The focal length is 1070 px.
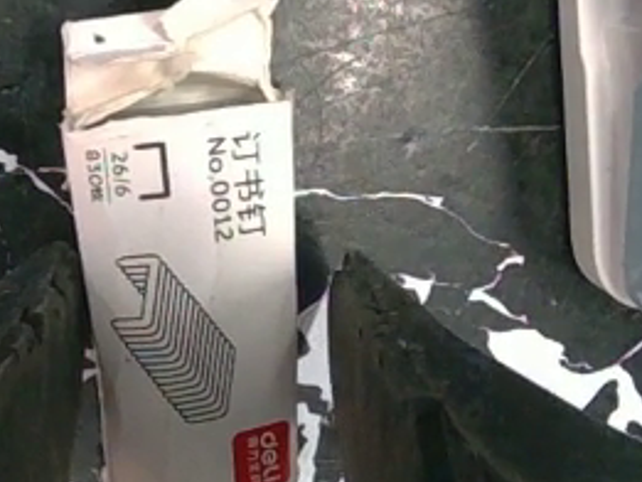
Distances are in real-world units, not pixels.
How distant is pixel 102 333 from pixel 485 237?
6.4 cm

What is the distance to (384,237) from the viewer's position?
16.1cm

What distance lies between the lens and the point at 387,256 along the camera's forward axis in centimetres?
16.2

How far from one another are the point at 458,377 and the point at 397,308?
2.0cm

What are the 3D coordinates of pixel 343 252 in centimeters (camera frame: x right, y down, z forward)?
(0.3, 0.1, 16.0)

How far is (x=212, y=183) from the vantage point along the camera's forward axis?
12.7 centimetres

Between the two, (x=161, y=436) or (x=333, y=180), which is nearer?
(x=161, y=436)

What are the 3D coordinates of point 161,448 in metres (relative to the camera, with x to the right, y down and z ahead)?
(-0.020, 0.026, 0.135)

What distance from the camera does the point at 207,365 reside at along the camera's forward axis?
0.436ft

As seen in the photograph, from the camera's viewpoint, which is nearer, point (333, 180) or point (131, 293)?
point (131, 293)

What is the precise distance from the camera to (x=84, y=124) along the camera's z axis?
0.124 metres

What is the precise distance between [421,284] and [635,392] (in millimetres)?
43

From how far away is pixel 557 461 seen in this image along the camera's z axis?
7.9 centimetres

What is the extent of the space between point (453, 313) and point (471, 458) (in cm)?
8.9

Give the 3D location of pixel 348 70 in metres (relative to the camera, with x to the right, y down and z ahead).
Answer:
(0.004, -0.025, 0.152)

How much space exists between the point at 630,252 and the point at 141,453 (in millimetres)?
71

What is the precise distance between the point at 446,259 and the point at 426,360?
0.208 ft

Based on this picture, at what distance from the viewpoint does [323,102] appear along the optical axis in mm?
153

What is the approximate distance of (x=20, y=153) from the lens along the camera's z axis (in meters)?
0.143

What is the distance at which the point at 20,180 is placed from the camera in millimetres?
144
